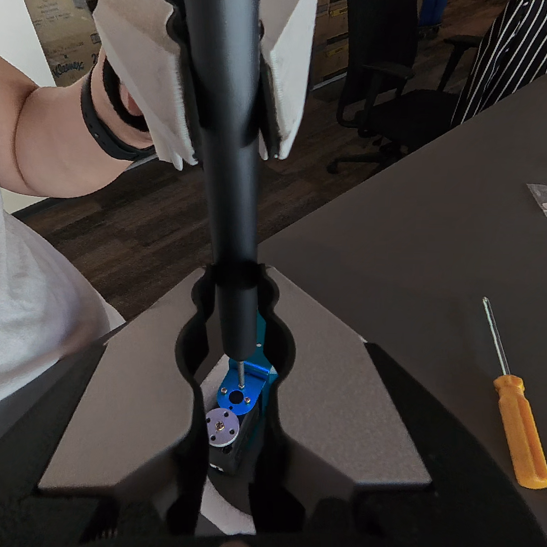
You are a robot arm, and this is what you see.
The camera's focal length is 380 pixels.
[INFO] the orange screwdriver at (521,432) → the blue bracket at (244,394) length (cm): 17
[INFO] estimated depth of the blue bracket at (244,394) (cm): 21
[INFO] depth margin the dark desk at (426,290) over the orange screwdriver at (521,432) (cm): 10
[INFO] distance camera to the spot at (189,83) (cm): 10
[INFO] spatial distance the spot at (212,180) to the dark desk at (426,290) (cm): 27
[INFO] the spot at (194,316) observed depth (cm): 10
